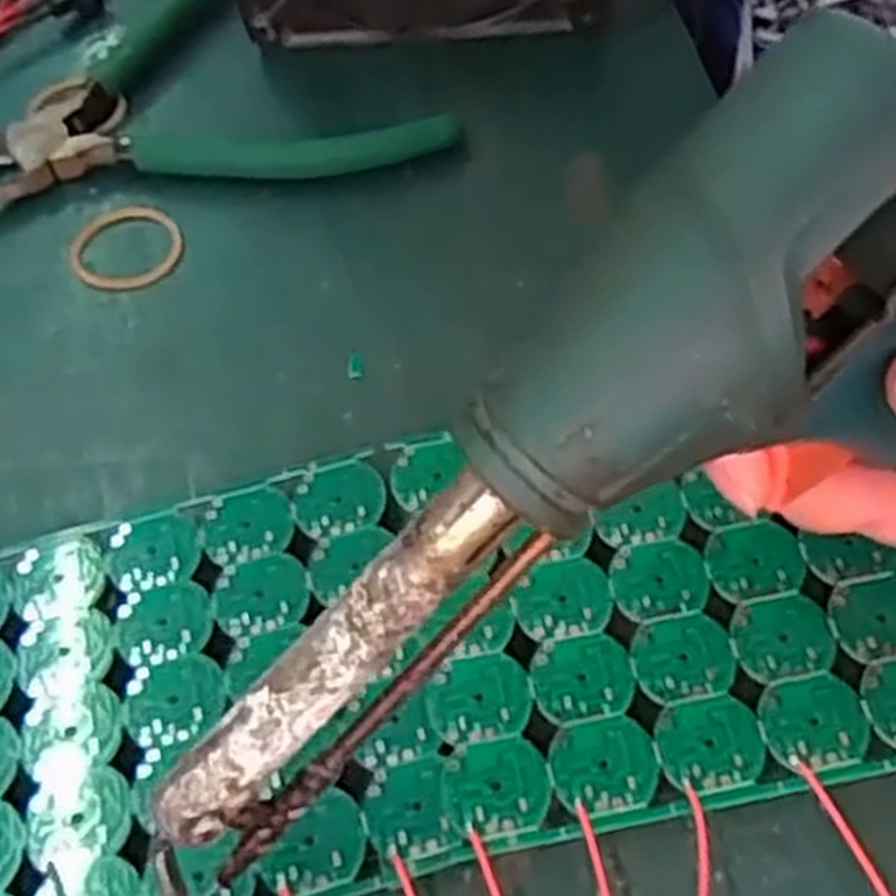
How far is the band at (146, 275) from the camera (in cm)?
32.6
